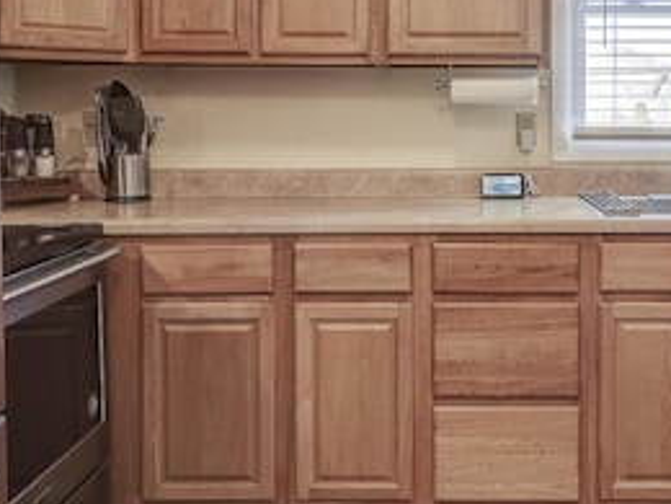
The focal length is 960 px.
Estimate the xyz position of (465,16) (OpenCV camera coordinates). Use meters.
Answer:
(0.38, -0.69, 2.76)

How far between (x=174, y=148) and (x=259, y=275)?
2.69ft

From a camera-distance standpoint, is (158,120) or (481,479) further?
(158,120)

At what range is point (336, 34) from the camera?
2.82 metres

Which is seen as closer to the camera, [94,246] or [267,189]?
[94,246]

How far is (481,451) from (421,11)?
125 cm

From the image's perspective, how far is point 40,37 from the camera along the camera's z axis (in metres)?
2.69

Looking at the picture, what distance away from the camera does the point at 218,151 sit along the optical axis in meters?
3.22

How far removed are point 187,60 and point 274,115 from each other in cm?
39

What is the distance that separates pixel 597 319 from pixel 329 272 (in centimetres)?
72

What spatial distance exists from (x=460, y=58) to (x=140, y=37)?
953 millimetres

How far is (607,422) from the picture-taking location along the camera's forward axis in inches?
99.7

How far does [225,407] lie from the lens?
2.64 meters

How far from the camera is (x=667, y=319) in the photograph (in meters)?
2.48

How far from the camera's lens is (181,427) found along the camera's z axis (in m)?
2.66

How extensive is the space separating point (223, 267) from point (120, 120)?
706 millimetres

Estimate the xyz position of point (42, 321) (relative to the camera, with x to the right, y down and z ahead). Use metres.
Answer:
(-0.62, 0.14, 2.19)

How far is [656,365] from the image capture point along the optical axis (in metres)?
2.50

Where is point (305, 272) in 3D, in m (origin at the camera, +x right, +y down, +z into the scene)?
(-0.07, 0.05, 2.58)

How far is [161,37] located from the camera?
9.44 feet

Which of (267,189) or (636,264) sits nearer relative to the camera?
(636,264)
